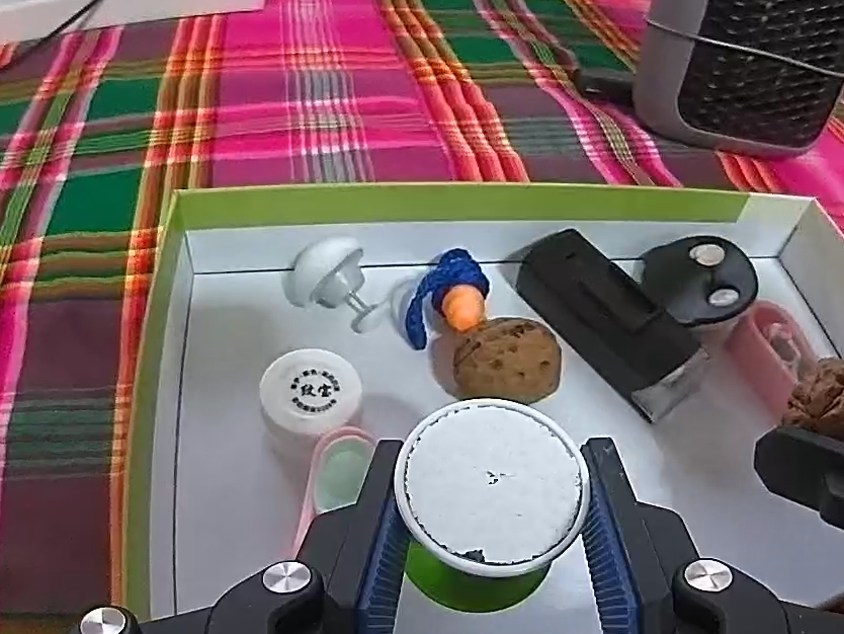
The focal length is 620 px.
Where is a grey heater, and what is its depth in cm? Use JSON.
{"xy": [756, 25], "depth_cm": 25.1}
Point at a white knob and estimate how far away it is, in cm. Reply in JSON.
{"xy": [324, 269], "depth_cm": 17.5}
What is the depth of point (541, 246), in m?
0.20
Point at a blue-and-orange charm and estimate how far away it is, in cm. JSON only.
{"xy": [456, 294], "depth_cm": 18.1}
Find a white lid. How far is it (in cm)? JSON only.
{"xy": [491, 484], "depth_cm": 10.4}
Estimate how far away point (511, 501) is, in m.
0.10
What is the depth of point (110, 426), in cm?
14.9
